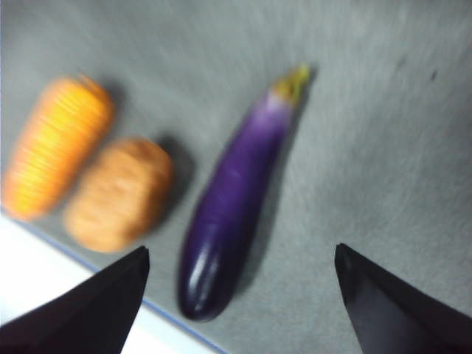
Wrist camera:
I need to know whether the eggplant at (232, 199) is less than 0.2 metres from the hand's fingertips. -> yes
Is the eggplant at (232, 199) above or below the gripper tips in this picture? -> above
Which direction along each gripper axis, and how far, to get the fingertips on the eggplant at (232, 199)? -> left 0.007 metres, down 0.027 metres, forward 0.105 metres
